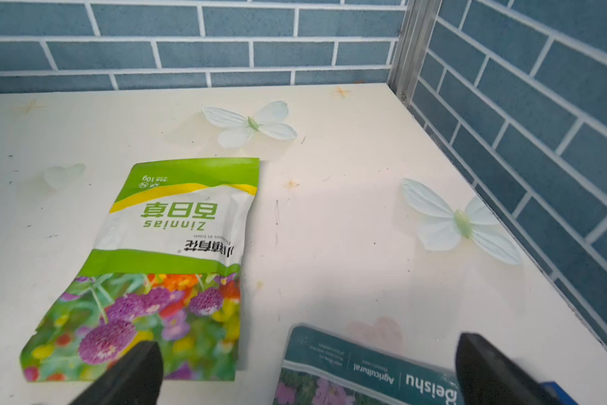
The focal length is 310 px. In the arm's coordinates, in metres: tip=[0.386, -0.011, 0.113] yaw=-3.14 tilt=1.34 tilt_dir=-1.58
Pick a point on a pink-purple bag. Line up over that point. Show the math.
Pink-purple bag: at (356, 392)
Going straight down, the gripper lands: below the image
Error right in the image ≈ 0.038 m
Error up in the image ≈ 0.019 m
Image right, in the arm's axes = (cos(yaw), sin(yaw)) = (cos(-3.14), sin(-3.14)) = (-1.000, -0.002)
Image up, in the arm's axes = (-sin(yaw), cos(yaw)) = (0.002, -1.000)
Move = error right × image right + error up × image up = 0.038 × (-1.000, -0.002) + 0.019 × (0.002, -1.000) = (-0.038, -0.019) m
Goal = tip + move = (0.386, -0.011) + (-0.038, -0.019) = (0.348, -0.030) m
Length of the move = √((-0.038)² + (-0.019)²) = 0.042 m
Lined up before the move (within 0.02 m)? 0.042 ≥ 0.02, so no
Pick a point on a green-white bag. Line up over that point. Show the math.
Green-white bag: at (162, 268)
Going straight down, the gripper lands: below the image
Error right in the image ≈ -0.091 m
Error up in the image ≈ 0.082 m
Image right, in the arm's axes = (cos(yaw), sin(yaw)) = (cos(-3.14), sin(-3.14)) = (-1.000, -0.002)
Image up, in the arm's axes = (-sin(yaw), cos(yaw)) = (0.002, -1.000)
Move = error right × image right + error up × image up = -0.091 × (-1.000, -0.002) + 0.082 × (0.002, -1.000) = (0.091, -0.082) m
Goal = tip + move = (0.386, -0.011) + (0.091, -0.082) = (0.477, -0.093) m
Length of the move = √(0.091² + (-0.082)²) = 0.122 m
Lined up before the move (within 0.02 m)? 0.122 ≥ 0.02, so no
